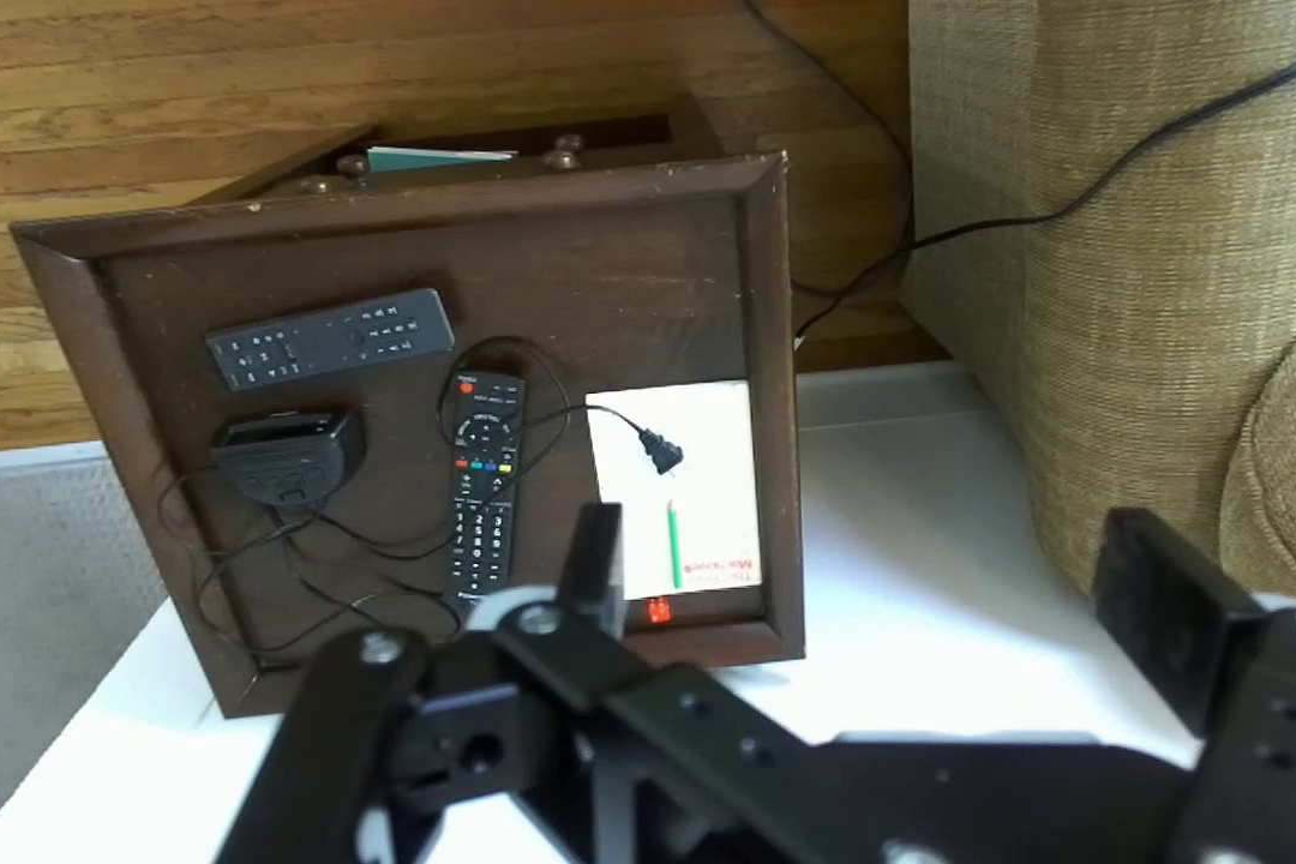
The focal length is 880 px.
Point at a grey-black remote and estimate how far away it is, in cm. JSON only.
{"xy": [331, 340], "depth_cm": 62.0}
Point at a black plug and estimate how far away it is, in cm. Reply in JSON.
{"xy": [660, 453], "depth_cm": 68.1}
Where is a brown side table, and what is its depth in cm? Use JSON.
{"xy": [637, 288], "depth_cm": 63.5}
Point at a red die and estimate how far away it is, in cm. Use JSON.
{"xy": [658, 611], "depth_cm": 75.4}
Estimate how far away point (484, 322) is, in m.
0.641
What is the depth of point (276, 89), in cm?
119.0
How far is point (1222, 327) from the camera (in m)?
0.610
